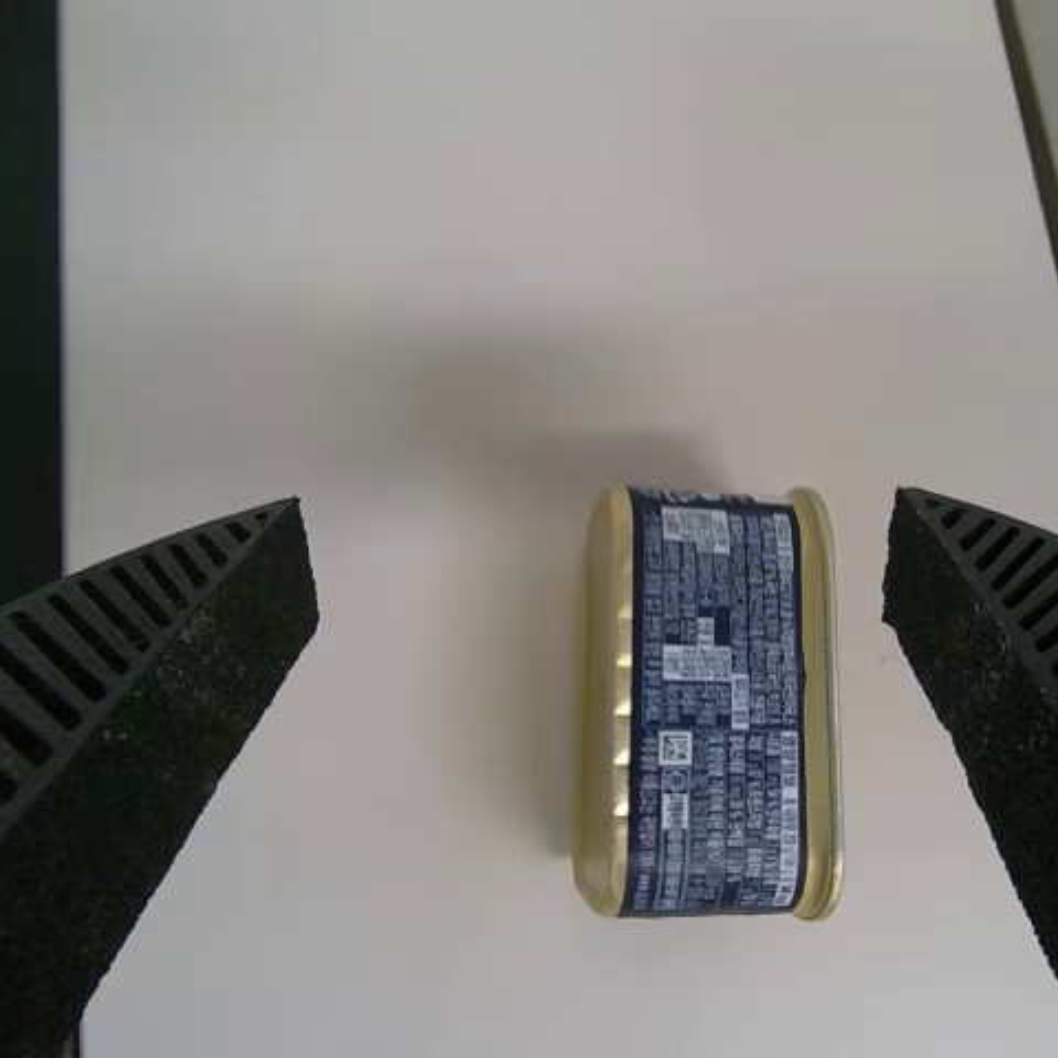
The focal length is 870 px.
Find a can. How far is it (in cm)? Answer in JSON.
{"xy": [708, 814], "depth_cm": 18.5}
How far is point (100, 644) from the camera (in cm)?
8.7
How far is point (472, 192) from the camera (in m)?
0.248
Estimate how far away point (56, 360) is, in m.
0.209
